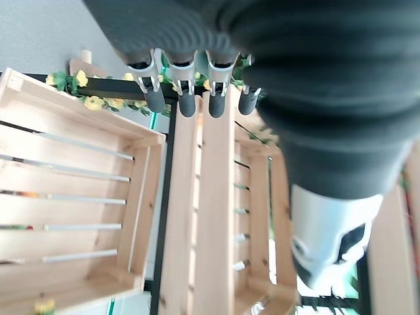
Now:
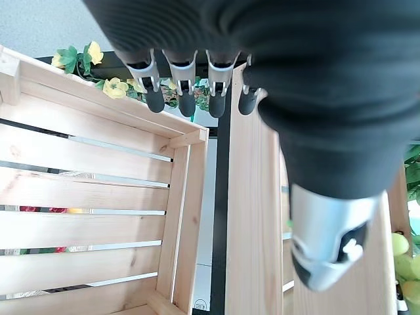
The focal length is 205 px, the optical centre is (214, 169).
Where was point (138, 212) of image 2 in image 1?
[102, 200]
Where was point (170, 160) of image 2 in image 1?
[132, 158]
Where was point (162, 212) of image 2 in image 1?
[123, 201]
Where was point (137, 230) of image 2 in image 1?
[101, 214]
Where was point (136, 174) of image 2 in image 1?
[102, 169]
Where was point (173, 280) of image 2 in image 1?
[131, 253]
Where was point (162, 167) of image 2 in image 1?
[125, 163]
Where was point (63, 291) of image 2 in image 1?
[38, 261]
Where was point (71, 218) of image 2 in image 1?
[46, 202]
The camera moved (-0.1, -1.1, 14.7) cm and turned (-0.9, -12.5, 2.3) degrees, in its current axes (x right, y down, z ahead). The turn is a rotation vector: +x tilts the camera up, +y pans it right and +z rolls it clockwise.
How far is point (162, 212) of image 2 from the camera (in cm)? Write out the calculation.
Same point in image 1: (123, 201)
Lens distortion: small
Without the rotation = (123, 201) rotated by (0.9, 12.5, -2.3) degrees = (174, 198)
Disparity in y = 198 - 212 = -14 px
Pixels from centre = 198 - 169 = 29 px
Depth = (focal length * move down - pixels from centre * move ahead) / disparity = (205 * (-1.1) - 29 * 14.7) / (-14) = (-225.5 - 426.3) / (-14) = -651.8 / (-14) = 46.6 cm
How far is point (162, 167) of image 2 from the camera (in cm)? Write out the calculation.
Same point in image 1: (125, 163)
Lens distortion: small
Without the rotation = (125, 163) rotated by (0.9, 12.5, -2.3) degrees = (174, 163)
Disparity in x = 174 - 162 = 12 px
Pixels from centre = 174 - 214 = -40 px
Depth = (focal length * move right - pixels from centre * move ahead) / disparity = (205 * (-0.1) - (-40) * 14.7) / 12 = (-20.5 - (-588)) / 12 = 567.5 / 12 = 47.3 cm
